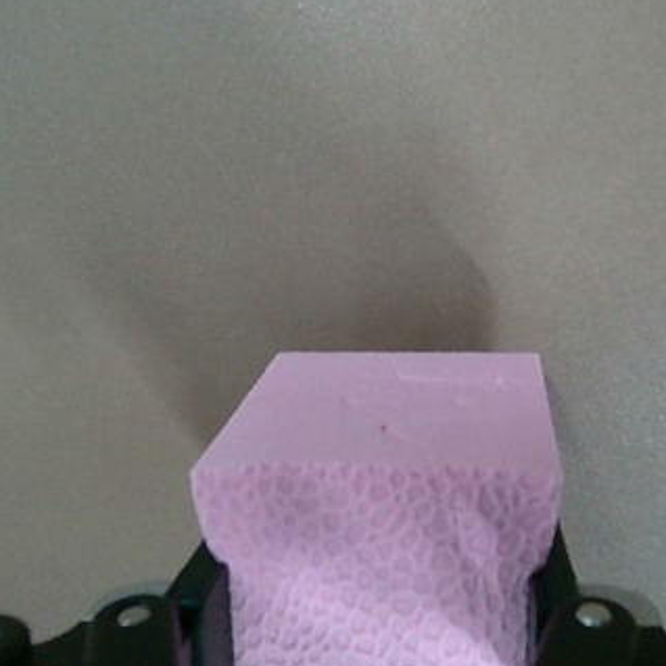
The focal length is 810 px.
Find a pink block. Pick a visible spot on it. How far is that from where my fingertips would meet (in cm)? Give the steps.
Where the fingertips would meet: at (387, 573), depth ≈ 16.4 cm
Pink block: at (378, 489), depth ≈ 12.7 cm
Ahead = object depth - fingertip depth = 12.7 - 16.4 = -3.7 cm
Right of the fingertips ≈ 0.1 cm
Down from the fingertips ≈ -2.7 cm
Total distance = sqrt(ahead^2 + right^2 + down^2) = sqrt((-3.7)^2 + 0.1^2 + (-2.7)^2) = 4.6 cm
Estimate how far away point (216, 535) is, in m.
0.132
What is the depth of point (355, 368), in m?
0.171
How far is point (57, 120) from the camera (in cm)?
20.2
